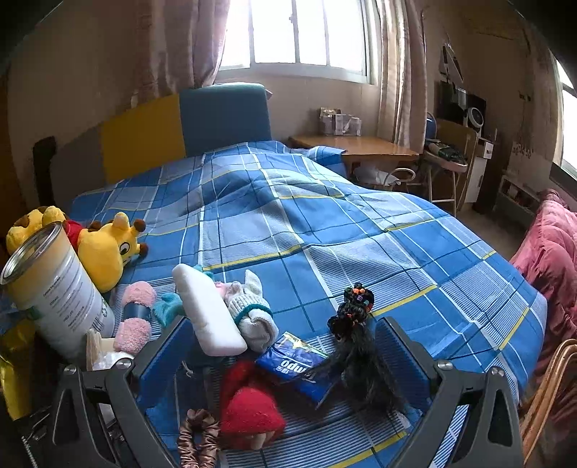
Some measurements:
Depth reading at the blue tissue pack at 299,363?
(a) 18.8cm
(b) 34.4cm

a

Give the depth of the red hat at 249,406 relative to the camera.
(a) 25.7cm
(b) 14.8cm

b

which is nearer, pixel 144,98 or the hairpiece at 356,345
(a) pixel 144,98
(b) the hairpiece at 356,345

b

